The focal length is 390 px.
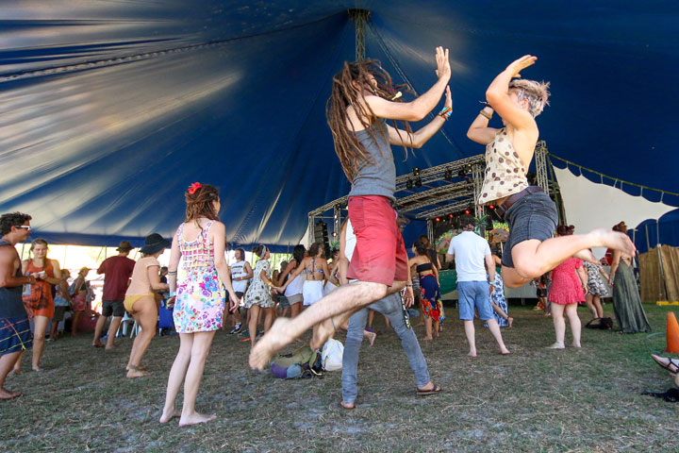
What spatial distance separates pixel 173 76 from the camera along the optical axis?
6594mm

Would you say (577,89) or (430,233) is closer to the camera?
(577,89)

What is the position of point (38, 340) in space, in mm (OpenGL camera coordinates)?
(-3707, -1398, -4836)

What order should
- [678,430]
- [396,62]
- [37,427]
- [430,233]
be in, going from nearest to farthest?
[678,430] → [37,427] → [396,62] → [430,233]

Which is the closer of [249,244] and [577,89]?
[577,89]

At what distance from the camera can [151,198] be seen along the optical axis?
10.4 m

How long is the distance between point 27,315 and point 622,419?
5110mm

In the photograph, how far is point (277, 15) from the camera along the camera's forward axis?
6.11 m

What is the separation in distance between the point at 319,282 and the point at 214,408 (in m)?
3.50

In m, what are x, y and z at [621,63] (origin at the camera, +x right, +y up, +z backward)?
(4.20, 2.42, -5.84)

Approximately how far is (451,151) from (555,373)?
9.00 m

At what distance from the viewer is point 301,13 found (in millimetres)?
6281

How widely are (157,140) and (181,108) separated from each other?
1085mm

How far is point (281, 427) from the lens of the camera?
2607mm

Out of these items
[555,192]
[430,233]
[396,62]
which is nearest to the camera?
[396,62]

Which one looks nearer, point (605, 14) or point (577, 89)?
point (605, 14)

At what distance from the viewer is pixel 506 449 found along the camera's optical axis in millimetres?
2105

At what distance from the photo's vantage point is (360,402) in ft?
10.1

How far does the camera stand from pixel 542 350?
500 centimetres

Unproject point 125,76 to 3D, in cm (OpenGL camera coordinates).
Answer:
(-332, 232, -611)

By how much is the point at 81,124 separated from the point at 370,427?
6801mm

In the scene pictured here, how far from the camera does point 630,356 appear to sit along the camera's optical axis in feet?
14.4

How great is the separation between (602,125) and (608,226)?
12.4 feet
